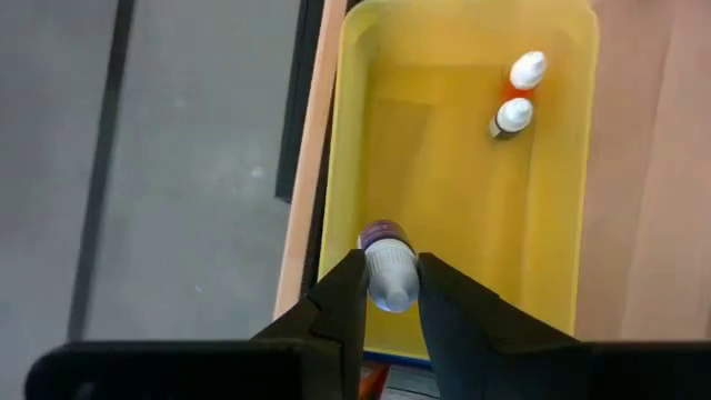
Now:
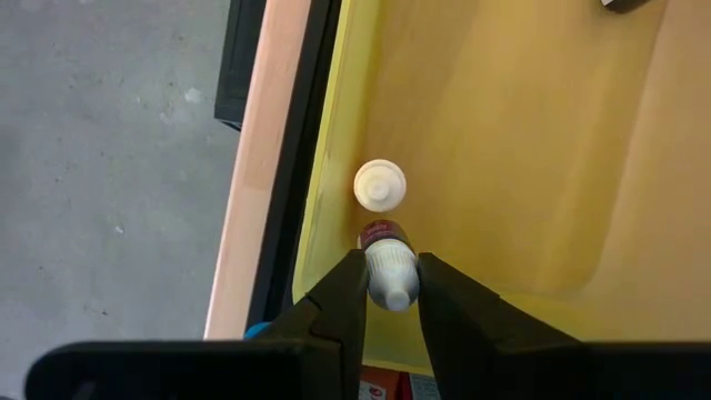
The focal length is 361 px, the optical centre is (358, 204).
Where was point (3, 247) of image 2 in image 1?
[109, 304]
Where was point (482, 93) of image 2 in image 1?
[427, 193]
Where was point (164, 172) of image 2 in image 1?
[235, 237]
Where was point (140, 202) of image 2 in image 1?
[214, 264]
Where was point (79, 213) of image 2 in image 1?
[166, 275]
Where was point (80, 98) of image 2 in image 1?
[172, 179]
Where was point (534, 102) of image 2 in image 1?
[460, 197]
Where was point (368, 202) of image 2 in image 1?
hidden
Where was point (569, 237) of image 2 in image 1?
[492, 280]
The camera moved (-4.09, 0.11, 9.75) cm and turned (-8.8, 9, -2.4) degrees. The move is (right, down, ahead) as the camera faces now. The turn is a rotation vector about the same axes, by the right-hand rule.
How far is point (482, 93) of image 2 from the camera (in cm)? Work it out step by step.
In image 1: (427, 193)
Lens distortion: small
Corrected for the turn = (427, 193) rotated by (8.8, -9, 2.4) degrees = (372, 139)
Disparity in x = 372 − 482 = -110 px
Pixels from centre = 372 − 358 = 14 px
Depth = (focal length × move right − pixels from centre × move ahead) / disparity = (361 × (-4.09) − 14 × 9.75) / (-110) = (-1476.49 − 136.5) / (-110) = -1612.99 / (-110) = 14.7 cm
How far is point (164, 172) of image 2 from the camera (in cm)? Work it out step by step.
In image 1: (235, 237)
Lens distortion: small
Corrected for the turn = (235, 237) rotated by (8.8, -9, 2.4) degrees = (167, 175)
Disparity in x = 167 − 164 = 3 px, too small to triangulate
Depth by eye ≈ 99.9 cm
